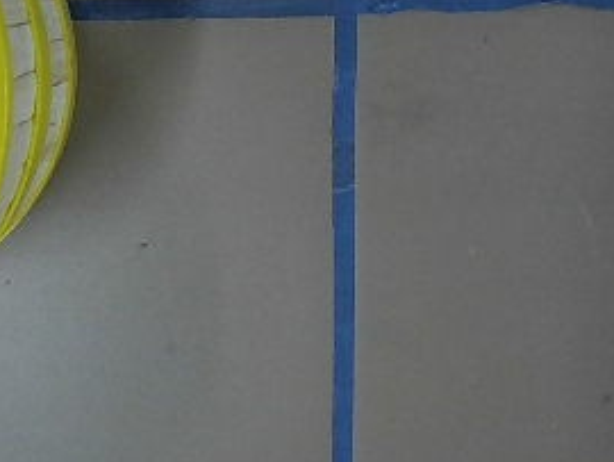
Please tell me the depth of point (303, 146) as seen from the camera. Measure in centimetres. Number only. 48.2
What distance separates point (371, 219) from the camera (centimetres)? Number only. 49.1
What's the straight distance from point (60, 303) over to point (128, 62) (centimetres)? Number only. 11.9
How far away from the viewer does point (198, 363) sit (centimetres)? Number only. 50.5
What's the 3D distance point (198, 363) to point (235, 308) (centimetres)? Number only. 3.3
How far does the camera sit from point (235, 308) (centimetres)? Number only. 49.9
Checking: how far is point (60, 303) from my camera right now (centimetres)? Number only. 49.6
